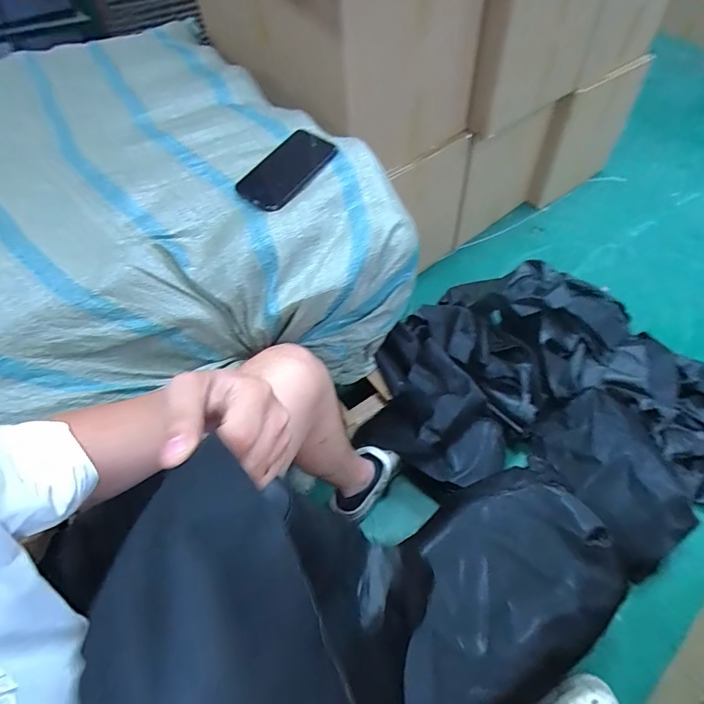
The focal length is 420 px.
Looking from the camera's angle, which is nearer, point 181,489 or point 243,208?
point 181,489

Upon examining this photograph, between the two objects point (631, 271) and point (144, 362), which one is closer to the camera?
point (144, 362)

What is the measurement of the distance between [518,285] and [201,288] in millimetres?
759

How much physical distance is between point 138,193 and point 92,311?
0.615ft

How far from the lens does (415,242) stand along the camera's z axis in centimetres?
60.2

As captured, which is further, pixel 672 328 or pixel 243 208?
pixel 672 328

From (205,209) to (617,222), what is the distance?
1386 millimetres

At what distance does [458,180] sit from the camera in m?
1.173

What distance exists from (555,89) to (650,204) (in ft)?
1.967

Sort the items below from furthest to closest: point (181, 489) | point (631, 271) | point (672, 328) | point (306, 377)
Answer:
point (631, 271)
point (672, 328)
point (306, 377)
point (181, 489)

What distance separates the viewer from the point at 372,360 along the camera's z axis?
0.999 metres

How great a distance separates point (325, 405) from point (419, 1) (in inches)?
30.26

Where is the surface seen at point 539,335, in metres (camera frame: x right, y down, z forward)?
(0.432, -0.037, 0.959)

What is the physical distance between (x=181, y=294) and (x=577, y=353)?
2.963 ft

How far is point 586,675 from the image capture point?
0.708 m

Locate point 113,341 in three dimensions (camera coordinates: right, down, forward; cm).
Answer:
(-31.7, -1.3, 55.6)

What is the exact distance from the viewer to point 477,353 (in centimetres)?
96.0

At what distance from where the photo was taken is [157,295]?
0.552 m

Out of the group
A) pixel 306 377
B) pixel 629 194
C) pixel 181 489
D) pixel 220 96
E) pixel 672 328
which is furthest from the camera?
pixel 629 194

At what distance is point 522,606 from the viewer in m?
0.613

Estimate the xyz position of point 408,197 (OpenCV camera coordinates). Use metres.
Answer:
(0.147, -0.405, 1.090)

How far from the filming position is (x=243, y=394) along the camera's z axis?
266mm

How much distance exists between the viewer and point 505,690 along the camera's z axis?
22.03 inches
